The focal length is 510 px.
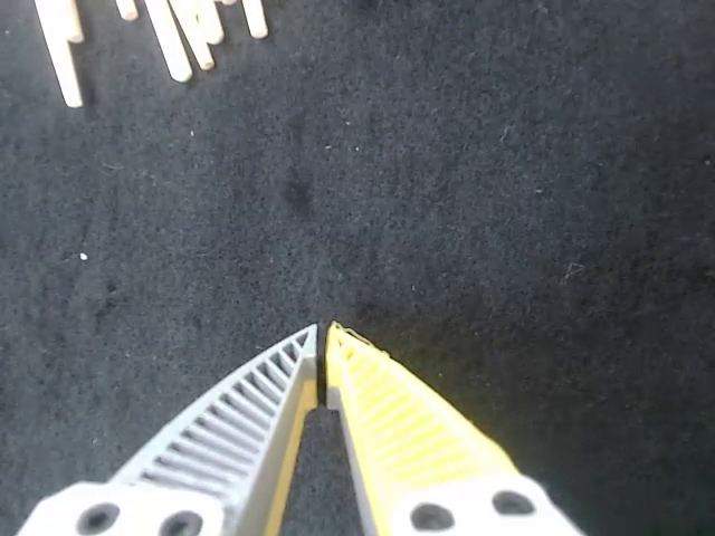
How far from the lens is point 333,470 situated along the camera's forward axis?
15.2 cm

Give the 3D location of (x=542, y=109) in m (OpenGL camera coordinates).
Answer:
(0.057, 0.044, -0.148)

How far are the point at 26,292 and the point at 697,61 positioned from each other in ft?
0.703

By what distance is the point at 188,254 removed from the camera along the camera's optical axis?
15.9 centimetres

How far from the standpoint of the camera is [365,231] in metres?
0.153

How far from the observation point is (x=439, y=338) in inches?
5.86

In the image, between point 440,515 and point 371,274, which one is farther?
point 371,274

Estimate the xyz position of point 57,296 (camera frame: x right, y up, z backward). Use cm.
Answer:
(-9.3, -1.1, -16.5)

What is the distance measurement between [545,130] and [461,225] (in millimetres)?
36

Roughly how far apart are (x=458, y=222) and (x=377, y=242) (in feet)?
0.081

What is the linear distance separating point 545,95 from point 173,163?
115 mm

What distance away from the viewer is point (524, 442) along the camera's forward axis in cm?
14.5

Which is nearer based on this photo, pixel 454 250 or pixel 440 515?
pixel 440 515

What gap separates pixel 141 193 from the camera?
0.533 ft

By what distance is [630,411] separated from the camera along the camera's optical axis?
0.141 meters

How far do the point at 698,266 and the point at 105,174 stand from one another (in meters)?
0.179

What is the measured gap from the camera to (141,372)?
159mm

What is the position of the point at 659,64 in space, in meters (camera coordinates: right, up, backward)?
(0.089, 0.056, -0.144)

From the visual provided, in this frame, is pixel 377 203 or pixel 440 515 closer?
pixel 440 515

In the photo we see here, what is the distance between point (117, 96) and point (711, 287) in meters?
0.186

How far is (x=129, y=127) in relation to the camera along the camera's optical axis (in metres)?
0.163
